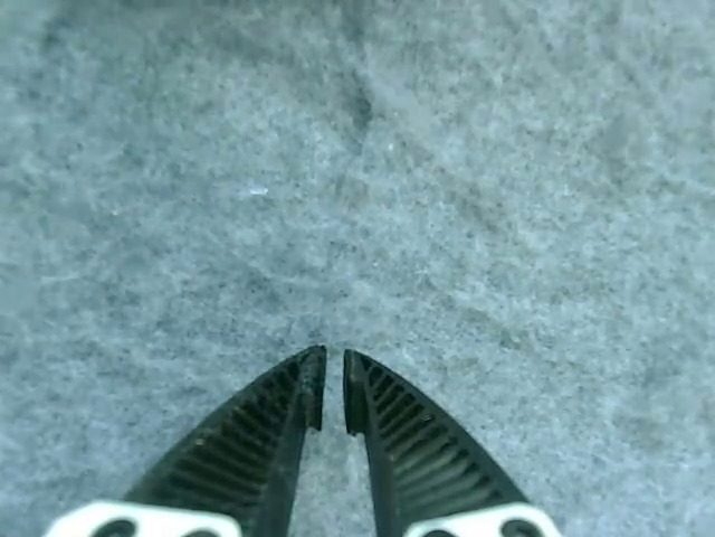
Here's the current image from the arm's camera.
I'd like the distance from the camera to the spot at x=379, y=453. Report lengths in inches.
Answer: Roughly 3.6 inches
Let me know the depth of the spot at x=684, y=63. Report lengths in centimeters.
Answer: Roughly 15.0 centimeters
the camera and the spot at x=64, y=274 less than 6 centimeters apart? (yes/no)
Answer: No
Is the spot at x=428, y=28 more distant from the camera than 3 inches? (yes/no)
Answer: Yes
